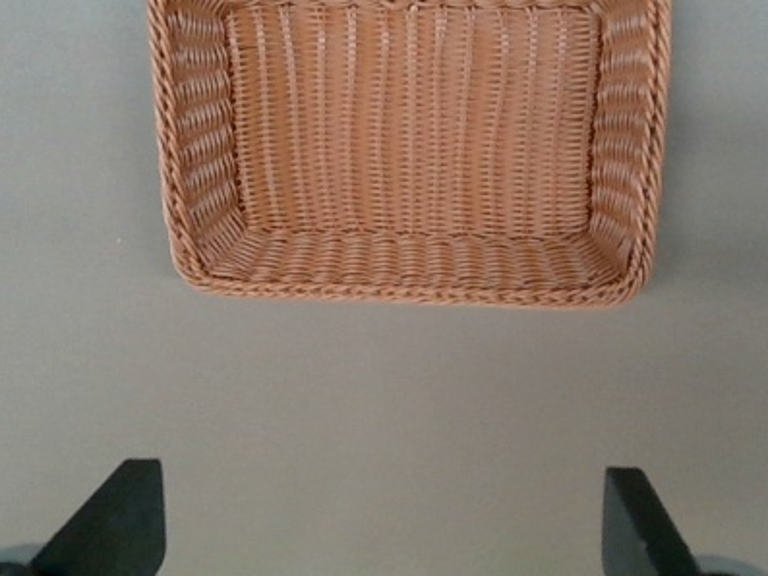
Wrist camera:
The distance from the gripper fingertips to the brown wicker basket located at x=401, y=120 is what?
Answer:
Around 42.9 cm, I'd say.
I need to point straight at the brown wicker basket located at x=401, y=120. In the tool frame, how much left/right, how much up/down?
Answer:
Move the gripper 1.3 cm left and 10.5 cm up.
